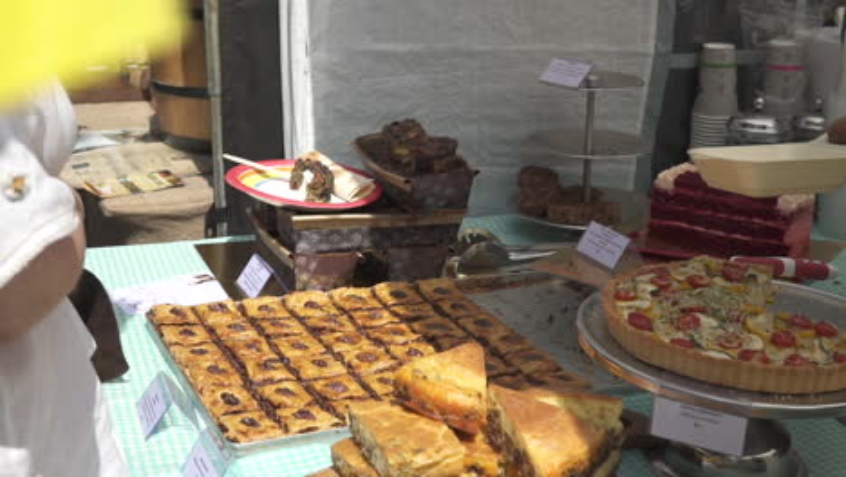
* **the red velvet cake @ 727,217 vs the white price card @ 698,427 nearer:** the white price card
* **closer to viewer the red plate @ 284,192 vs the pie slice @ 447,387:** the pie slice
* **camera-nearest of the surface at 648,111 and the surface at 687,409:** the surface at 687,409
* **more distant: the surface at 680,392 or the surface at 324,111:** the surface at 324,111
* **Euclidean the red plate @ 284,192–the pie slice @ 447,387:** 2.5 ft
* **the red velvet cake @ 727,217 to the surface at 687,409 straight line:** 2.4 ft
